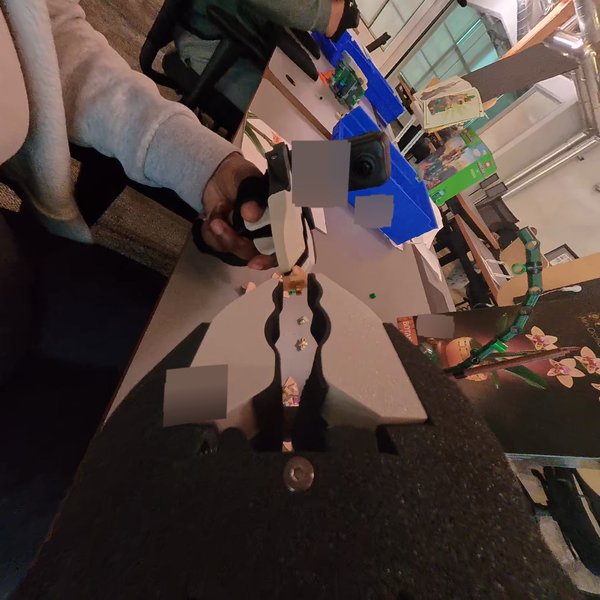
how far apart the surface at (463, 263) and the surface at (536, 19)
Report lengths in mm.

roughly 5495mm

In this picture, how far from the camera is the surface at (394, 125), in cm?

roughly 388.8cm

